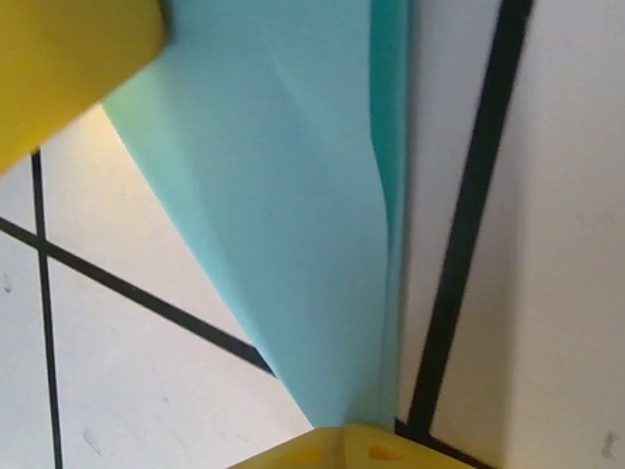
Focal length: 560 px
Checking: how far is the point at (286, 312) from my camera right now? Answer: About 92 millimeters.
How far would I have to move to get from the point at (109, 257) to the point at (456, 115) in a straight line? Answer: About 82 millimeters.
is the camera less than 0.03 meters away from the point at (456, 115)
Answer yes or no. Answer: No.
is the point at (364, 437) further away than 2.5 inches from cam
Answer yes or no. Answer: Yes.
